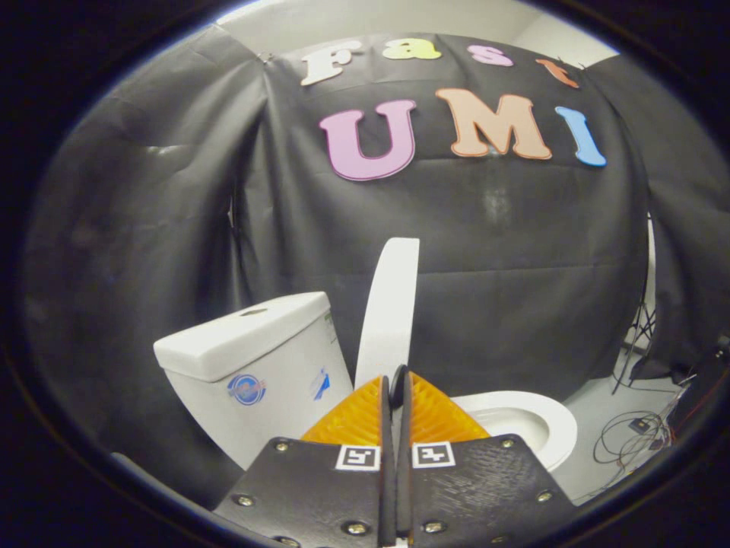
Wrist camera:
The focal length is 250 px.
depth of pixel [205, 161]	0.52 m
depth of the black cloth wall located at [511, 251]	0.64 m
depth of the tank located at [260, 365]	0.24 m
